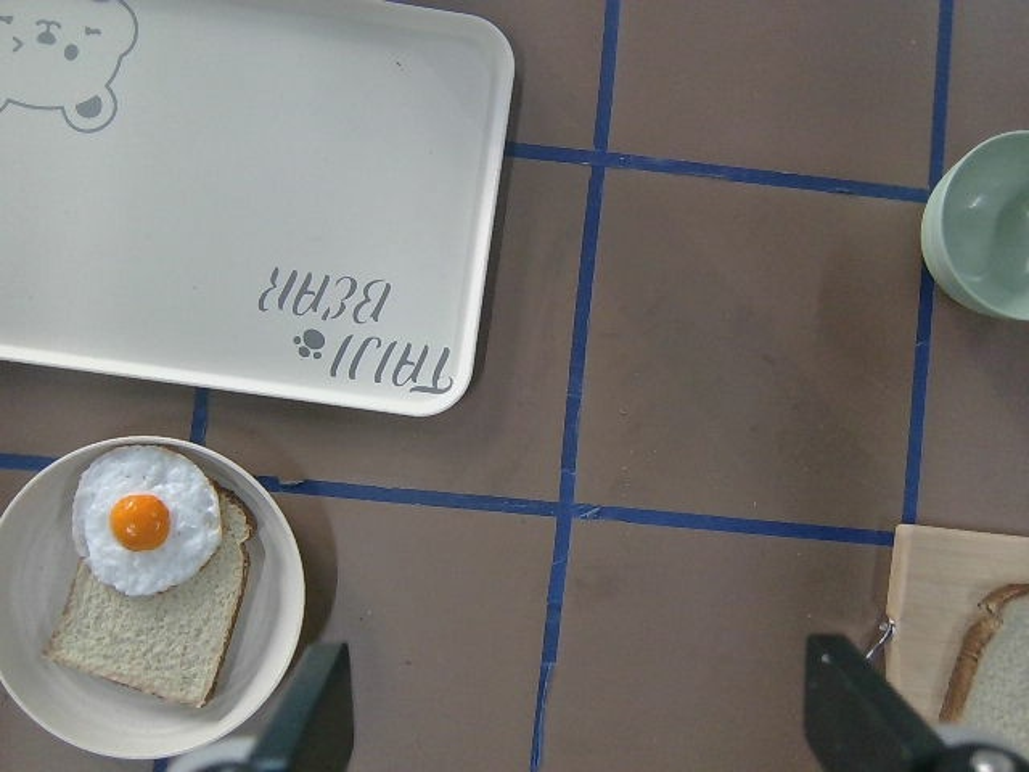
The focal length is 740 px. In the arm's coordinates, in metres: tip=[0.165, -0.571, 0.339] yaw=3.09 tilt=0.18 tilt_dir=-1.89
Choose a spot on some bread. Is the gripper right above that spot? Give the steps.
Bread: at (158, 644)
Spot straight below the gripper: (514, 513)
Error right in the picture ~ -0.224 m
Error up in the picture ~ -0.077 m
Picture right, in the arm's axes = (cos(yaw), sin(yaw)) = (cos(3.09), sin(3.09)) = (-0.999, 0.052)
Picture up, in the arm's axes = (-sin(yaw), cos(yaw)) = (-0.052, -0.999)
Move = error right * picture right + error up * picture up = -0.224 * (-0.999, 0.052) + (-0.077) * (-0.052, -0.999) = (0.228, 0.065) m
Target = tip + move = (0.165, -0.571) + (0.228, 0.065) = (0.393, -0.506) m
Length of the move = sqrt(0.228**2 + 0.065**2) = 0.237 m
Lined up (within 0.02 m)? 0.237 >= 0.02, so no
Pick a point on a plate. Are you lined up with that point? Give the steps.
Plate: at (102, 716)
Spot straight below the gripper: (514, 513)
Error right in the picture ~ -0.263 m
Error up in the picture ~ -0.123 m
Picture right, in the arm's axes = (cos(yaw), sin(yaw)) = (cos(3.09), sin(3.09)) = (-0.999, 0.052)
Picture up, in the arm's axes = (-sin(yaw), cos(yaw)) = (-0.052, -0.999)
Move = error right * picture right + error up * picture up = -0.263 * (-0.999, 0.052) + (-0.123) * (-0.052, -0.999) = (0.269, 0.109) m
Target = tip + move = (0.165, -0.571) + (0.269, 0.109) = (0.434, -0.462) m
Length of the move = sqrt(0.269**2 + 0.109**2) = 0.290 m
Lined up (within 0.02 m)? 0.290 >= 0.02, so no
